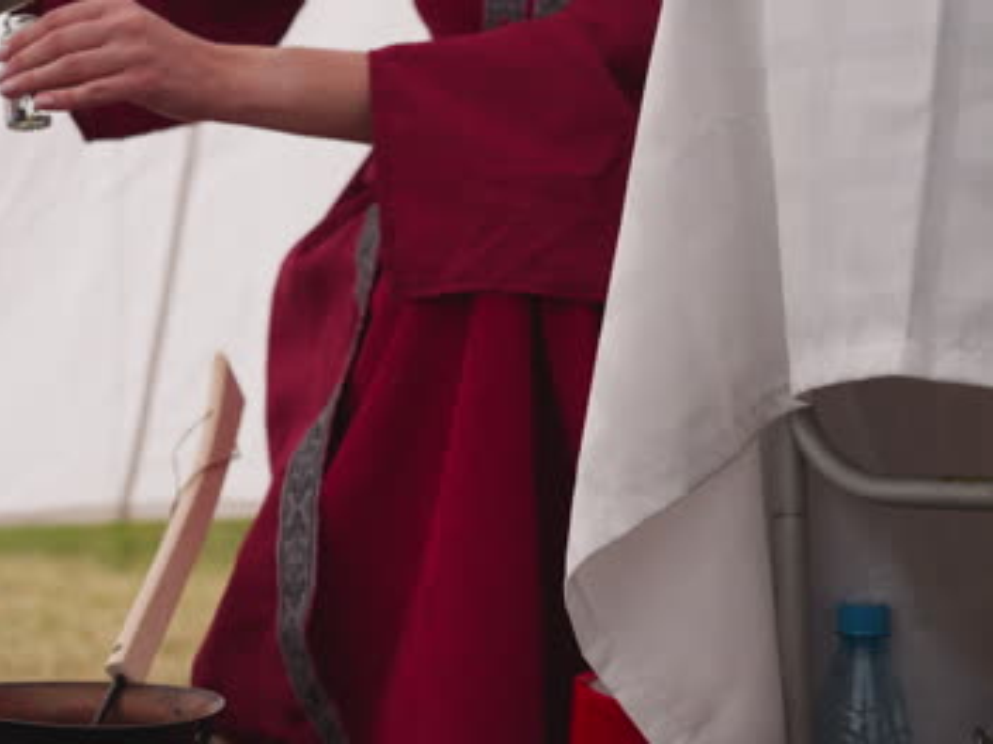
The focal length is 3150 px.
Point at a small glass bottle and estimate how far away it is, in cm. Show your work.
Location: (23, 105)
Endpoints: (15, 15), (26, 131)
Apparent span = √((26 − 15)² + (131 − 15)²) = 117 px
Physical span ≈ 8.9 cm
Distance from the camera = focal length × physical span / apparent span = 3150 × 8.9 / 117 = 239.6 cm
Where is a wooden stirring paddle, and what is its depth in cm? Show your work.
Location: (179, 539)
Endpoints: (100, 722), (235, 379)
Apparent span = √((235 − 100)² + (722 − 379)²) = 369 px
Physical span ≈ 28.8 cm
Distance from the camera = focal length × physical span / apparent span = 3150 × 28.8 / 369 = 245.9 cm
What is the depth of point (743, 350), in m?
2.046
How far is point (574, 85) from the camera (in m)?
2.395
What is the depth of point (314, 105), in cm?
242.7
